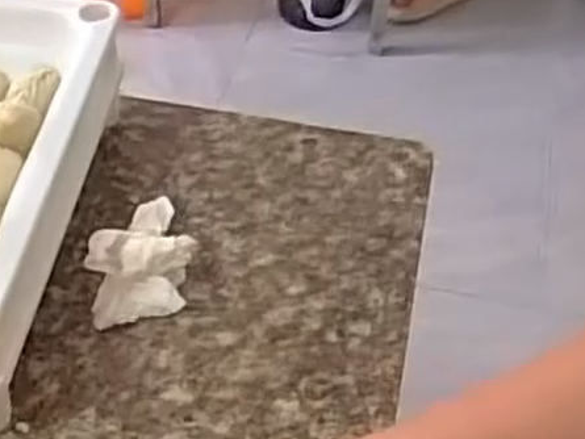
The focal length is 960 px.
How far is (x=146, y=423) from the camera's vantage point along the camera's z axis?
451mm

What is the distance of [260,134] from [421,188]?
10.4 cm

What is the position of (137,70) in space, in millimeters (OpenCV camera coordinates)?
(-305, -294, 1873)

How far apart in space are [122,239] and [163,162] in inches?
4.22

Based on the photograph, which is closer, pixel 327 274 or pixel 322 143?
pixel 327 274

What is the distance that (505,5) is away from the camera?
85.46 inches

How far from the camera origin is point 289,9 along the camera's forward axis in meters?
2.002

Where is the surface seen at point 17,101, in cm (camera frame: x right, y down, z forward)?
(-14.5, -6.3, 49.5)

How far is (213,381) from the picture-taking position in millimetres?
471

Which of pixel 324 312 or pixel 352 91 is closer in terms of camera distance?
pixel 324 312

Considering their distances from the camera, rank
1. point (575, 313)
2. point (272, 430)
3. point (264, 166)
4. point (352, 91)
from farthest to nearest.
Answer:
point (352, 91)
point (575, 313)
point (264, 166)
point (272, 430)

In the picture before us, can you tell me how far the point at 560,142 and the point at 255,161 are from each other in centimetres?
133.5

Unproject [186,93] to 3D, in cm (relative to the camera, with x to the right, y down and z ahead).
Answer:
(-21.5, -25.3, 192.9)

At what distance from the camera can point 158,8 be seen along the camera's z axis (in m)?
1.980

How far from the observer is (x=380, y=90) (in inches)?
74.64

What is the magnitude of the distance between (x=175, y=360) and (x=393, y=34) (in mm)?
1582

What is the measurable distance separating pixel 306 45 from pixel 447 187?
1.495 ft

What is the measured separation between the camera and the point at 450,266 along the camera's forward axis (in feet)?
5.027

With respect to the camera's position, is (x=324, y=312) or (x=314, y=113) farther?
(x=314, y=113)

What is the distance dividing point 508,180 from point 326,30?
492 mm

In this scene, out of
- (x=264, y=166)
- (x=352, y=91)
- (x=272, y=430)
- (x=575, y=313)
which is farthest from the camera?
(x=352, y=91)

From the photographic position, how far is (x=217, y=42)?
6.312 ft

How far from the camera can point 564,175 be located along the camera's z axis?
176.7 centimetres
